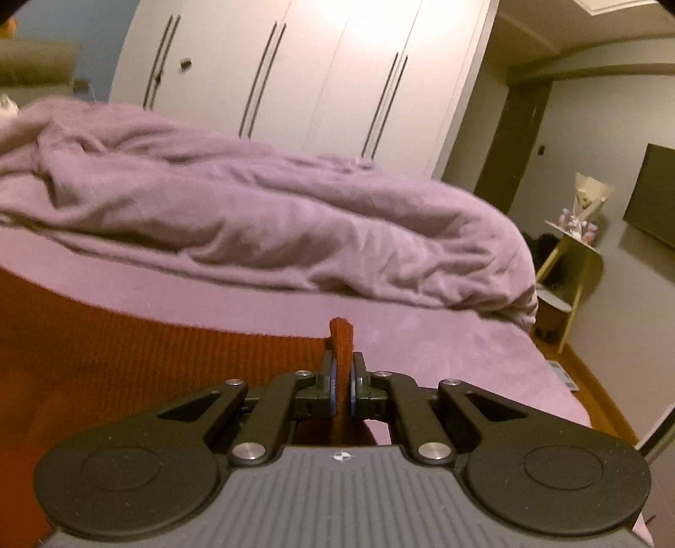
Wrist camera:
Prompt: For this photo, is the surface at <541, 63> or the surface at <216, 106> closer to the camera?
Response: surface at <216, 106>

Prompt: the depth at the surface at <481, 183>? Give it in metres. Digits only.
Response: 3.34

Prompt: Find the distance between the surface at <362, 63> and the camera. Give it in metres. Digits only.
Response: 1.63

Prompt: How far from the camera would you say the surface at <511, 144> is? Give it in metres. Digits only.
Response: 2.79

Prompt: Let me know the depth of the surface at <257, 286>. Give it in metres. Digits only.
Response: 0.43

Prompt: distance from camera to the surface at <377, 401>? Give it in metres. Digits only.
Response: 0.09

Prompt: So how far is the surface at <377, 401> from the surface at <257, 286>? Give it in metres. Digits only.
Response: 0.36

